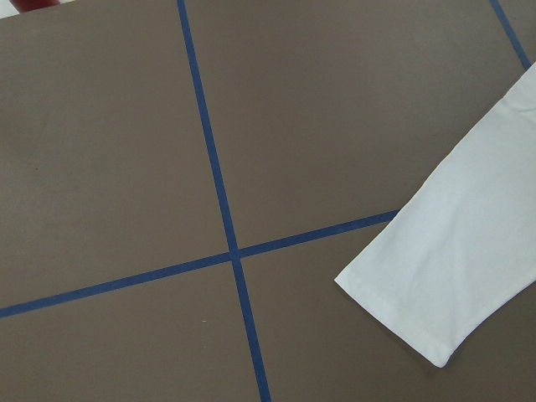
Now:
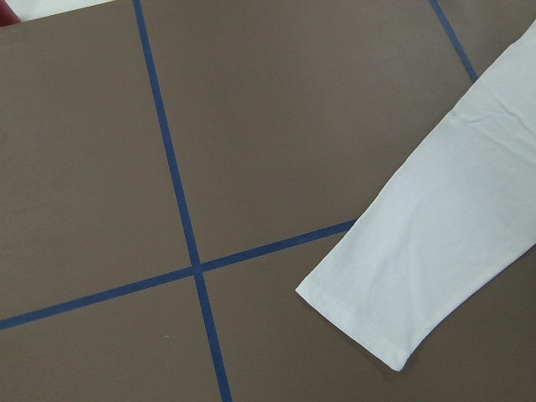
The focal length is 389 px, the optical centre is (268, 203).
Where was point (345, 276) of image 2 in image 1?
[386, 268]
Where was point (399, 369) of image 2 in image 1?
[441, 365]
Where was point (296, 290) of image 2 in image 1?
[335, 280]
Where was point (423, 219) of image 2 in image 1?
[469, 211]
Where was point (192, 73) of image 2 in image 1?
[232, 56]
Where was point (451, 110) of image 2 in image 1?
[502, 98]
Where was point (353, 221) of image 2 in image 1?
[395, 212]
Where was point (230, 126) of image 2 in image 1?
[270, 111]
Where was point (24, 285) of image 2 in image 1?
[64, 264]
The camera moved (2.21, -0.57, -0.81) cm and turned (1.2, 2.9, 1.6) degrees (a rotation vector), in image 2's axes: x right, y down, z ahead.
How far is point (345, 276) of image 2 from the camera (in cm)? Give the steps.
Same point in image 1: (386, 268)
Lens distortion: small
With the camera's turn undone = (386, 268) rotated by (-1.2, -2.9, -1.6) degrees = (367, 272)
Disparity in x = 367 - 345 = 22 px
Pixels from centre = 367 - 268 = 99 px
Depth = (focal length * move right - pixels from centre * move ahead) / disparity = (389 * 2.21 - 99 * (-0.81)) / 22 = (859.69 - (-80.19)) / 22 = 939.88 / 22 = 42.7 cm
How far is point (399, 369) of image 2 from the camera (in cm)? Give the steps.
Same point in image 1: (441, 365)
Lens distortion: small
With the camera's turn undone = (441, 365) rotated by (-1.2, -2.9, -1.6) degrees = (424, 367)
Disparity in x = 424 - 399 = 25 px
Pixels from centre = 424 - 268 = 156 px
Depth = (focal length * move right - pixels from centre * move ahead) / disparity = (389 * 2.21 - 156 * (-0.81)) / 25 = (859.69 - (-126.36)) / 25 = 986.05 / 25 = 39.4 cm
